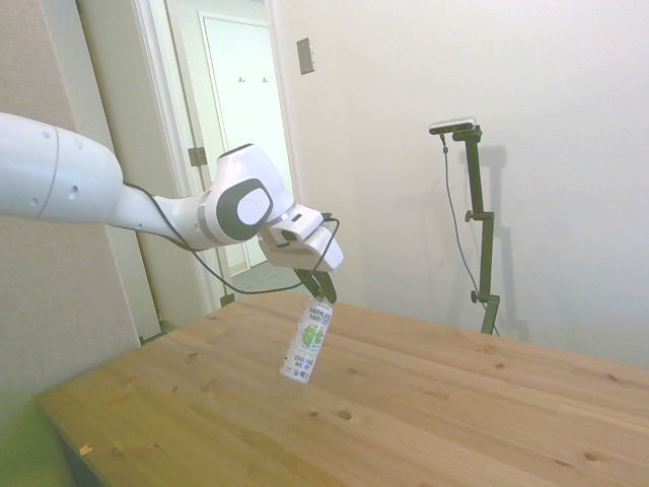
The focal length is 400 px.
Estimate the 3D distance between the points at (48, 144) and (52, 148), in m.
0.005
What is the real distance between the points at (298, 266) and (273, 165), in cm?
19.8
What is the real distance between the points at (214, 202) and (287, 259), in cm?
22.0
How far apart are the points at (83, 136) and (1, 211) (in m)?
0.12
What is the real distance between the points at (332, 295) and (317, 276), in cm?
6.1
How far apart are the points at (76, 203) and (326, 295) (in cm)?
46.7
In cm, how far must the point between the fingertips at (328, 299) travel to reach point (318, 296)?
2.0
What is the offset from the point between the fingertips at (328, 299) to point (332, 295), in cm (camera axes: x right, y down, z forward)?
0.8, -1.1, -2.3
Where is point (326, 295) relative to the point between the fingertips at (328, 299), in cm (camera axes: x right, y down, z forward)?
-0.4, -1.2, -2.9
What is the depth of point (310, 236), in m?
0.68
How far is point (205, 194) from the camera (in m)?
0.63
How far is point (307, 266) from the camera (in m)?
0.74
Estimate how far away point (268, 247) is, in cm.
80.2
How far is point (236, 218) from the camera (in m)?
0.60
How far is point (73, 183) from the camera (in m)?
0.43
